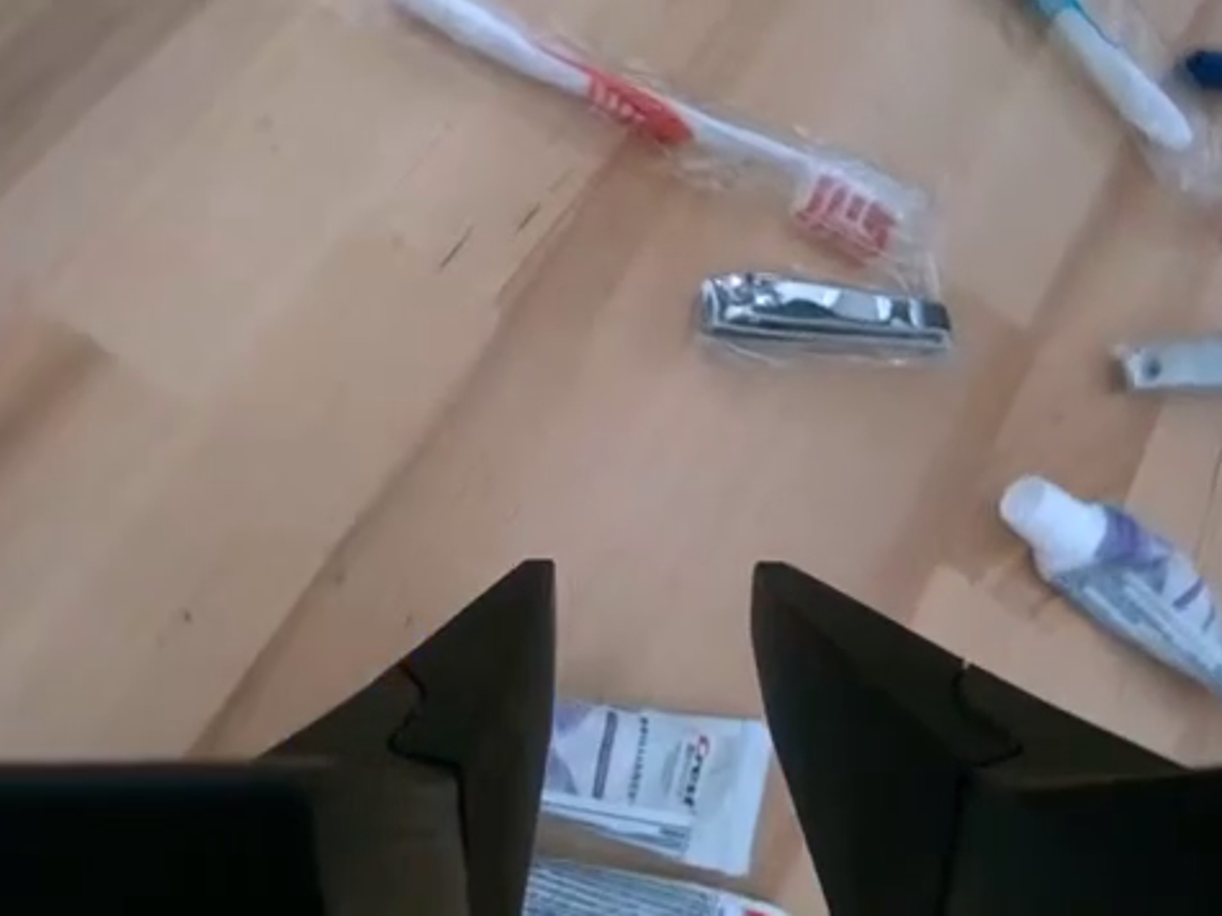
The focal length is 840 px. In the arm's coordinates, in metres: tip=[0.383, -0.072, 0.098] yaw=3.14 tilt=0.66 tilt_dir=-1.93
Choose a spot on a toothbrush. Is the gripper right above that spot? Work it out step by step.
Toothbrush: at (1128, 83)
Where the gripper would land: (519, 644)
Offset right in the picture ≈ 0.201 m
Offset up in the picture ≈ 0.185 m
Picture right, in the arm's axes = (cos(yaw), sin(yaw)) = (cos(3.14), sin(3.14)) = (-1.000, 0.002)
Picture up, in the arm's axes = (-sin(yaw), cos(yaw)) = (-0.002, -1.000)
Move = offset right · picture right + offset up · picture up = 0.201 · (-1.000, 0.002) + 0.185 · (-0.002, -1.000) = (-0.201, -0.185) m
Target = tip + move = (0.383, -0.072) + (-0.201, -0.185) = (0.182, -0.257) m
Length of the move = √((-0.201)² + (-0.185)²) = 0.273 m
Lined up (within 0.02 m)? 0.273 ≥ 0.02, so no
